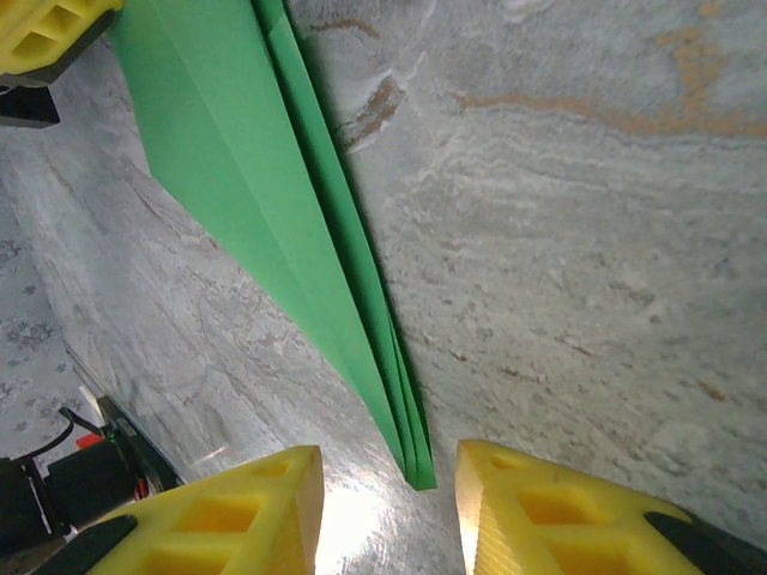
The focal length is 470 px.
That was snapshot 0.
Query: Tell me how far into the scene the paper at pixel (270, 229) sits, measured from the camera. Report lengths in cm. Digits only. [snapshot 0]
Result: 11.7
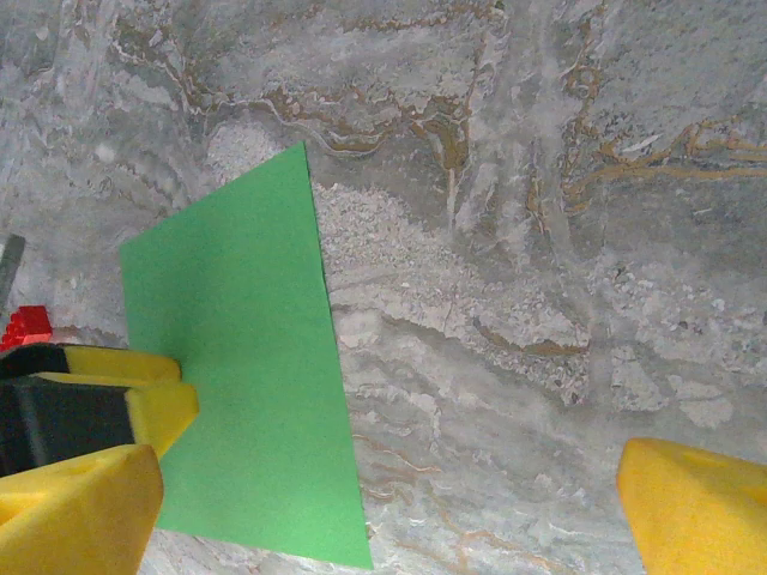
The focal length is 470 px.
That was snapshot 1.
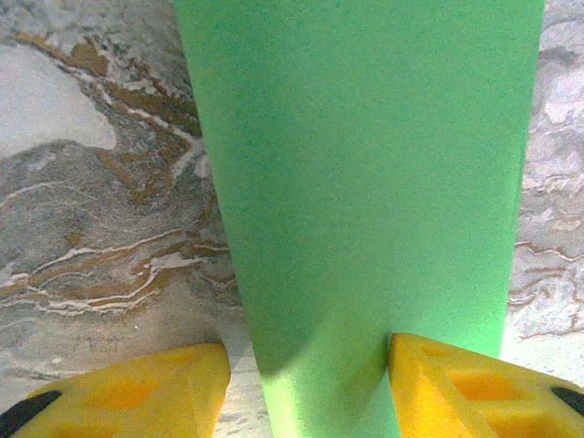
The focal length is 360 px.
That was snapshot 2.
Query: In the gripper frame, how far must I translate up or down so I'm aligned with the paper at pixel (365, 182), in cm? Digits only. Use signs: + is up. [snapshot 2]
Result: 4.3
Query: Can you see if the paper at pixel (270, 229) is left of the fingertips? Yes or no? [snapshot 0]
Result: Yes.
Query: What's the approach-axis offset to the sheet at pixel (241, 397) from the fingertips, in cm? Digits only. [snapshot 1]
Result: 13.5
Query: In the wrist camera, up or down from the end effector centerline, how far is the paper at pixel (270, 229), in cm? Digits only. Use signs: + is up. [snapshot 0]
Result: 3.5
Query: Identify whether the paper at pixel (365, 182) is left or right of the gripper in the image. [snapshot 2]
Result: right
